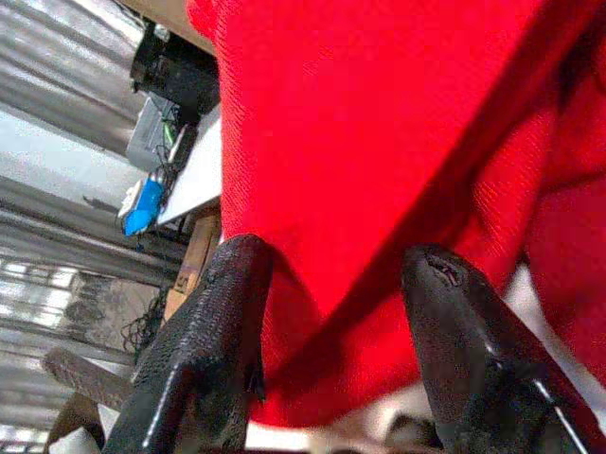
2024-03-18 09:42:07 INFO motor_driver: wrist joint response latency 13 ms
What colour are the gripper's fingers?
The gripper's fingers are black.
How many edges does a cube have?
12 edges
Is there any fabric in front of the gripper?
Yes, there is fabric in front of the gripper.
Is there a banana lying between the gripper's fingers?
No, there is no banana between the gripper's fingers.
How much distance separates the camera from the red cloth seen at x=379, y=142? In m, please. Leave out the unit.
0.094
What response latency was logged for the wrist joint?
13 ms
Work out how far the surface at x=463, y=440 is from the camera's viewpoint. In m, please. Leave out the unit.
0.067
